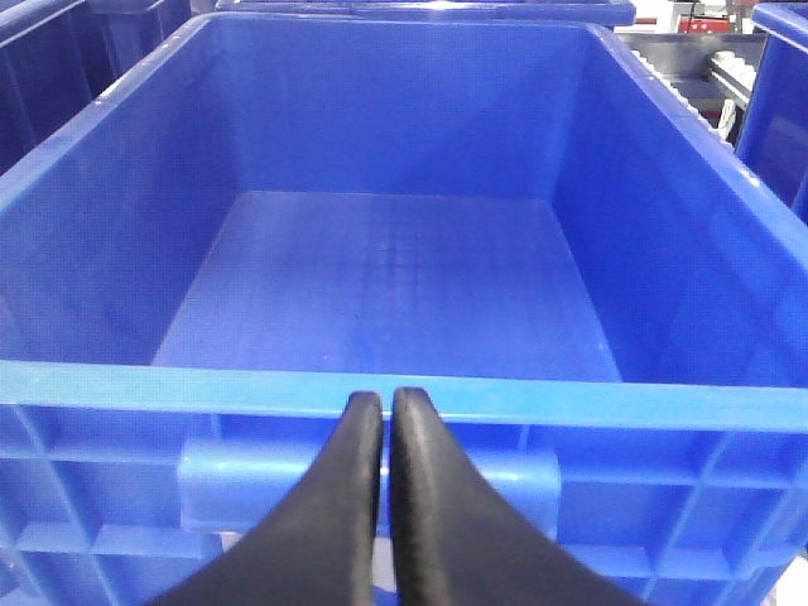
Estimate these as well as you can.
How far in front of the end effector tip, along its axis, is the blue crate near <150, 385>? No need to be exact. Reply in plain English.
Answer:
About 2 in.
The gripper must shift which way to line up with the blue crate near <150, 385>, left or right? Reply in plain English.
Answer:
That's left.
